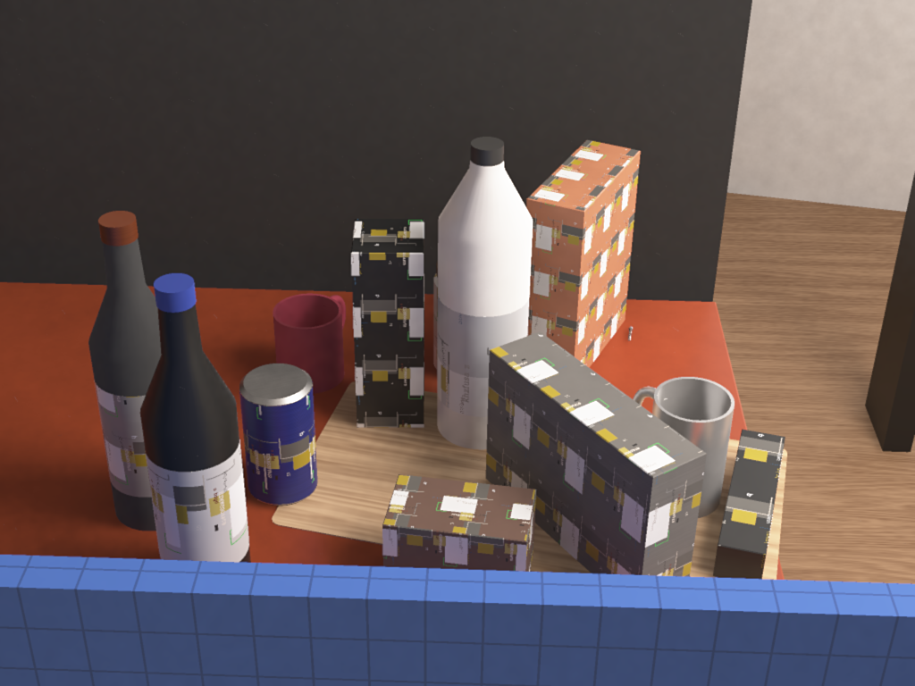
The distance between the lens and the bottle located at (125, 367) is 1.1 m.
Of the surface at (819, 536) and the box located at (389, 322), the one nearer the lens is the box located at (389, 322).
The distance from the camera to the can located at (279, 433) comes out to 1.2 m.
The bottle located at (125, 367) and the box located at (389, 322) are 0.3 m apart.
